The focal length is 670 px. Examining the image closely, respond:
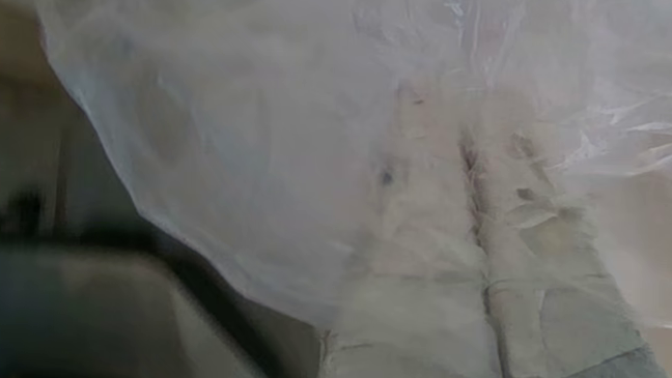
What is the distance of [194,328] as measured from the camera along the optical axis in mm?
563

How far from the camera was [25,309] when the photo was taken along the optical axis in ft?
1.893

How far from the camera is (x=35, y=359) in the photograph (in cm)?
57.8

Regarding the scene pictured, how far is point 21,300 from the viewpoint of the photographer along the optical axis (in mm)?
577

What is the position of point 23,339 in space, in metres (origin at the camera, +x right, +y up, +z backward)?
(-0.251, -0.120, -0.578)

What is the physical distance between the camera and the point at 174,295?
0.564 metres

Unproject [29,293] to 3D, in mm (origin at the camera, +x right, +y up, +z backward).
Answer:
(-246, -83, -576)

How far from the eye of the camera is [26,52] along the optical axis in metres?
0.700

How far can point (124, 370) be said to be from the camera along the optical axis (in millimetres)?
567

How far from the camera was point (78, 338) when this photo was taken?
572mm

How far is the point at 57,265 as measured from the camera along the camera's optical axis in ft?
1.889
